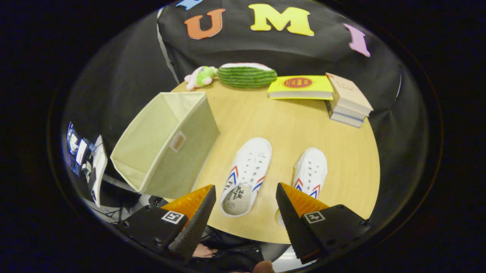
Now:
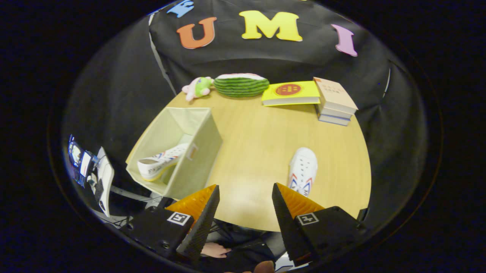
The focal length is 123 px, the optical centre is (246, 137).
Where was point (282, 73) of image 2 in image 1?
[291, 67]
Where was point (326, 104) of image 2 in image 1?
[340, 100]
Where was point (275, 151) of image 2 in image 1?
[279, 149]
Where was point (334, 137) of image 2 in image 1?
[345, 137]
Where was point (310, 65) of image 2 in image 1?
[321, 61]
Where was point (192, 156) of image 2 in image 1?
[178, 145]
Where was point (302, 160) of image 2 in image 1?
[310, 162]
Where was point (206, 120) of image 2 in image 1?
[198, 105]
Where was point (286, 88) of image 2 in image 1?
[296, 81]
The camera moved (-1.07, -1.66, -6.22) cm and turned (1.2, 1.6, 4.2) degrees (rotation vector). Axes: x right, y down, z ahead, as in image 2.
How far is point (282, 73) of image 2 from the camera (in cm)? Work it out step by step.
Match in image 1: (291, 67)
Lens distortion: too large to triangulate
Depth ≈ 64.5 cm
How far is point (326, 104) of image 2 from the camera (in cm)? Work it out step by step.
Match in image 1: (340, 100)
Lens distortion: too large to triangulate
Depth ≈ 40.0 cm
